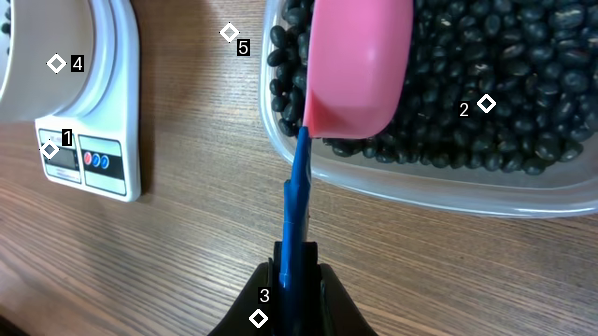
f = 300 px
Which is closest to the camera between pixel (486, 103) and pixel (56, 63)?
Pixel (486, 103).

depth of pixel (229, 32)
243 millimetres.

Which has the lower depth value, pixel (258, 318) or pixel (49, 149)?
Pixel (258, 318).

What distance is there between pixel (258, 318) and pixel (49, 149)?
385 millimetres.

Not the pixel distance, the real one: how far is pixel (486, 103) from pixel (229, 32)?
192 millimetres.

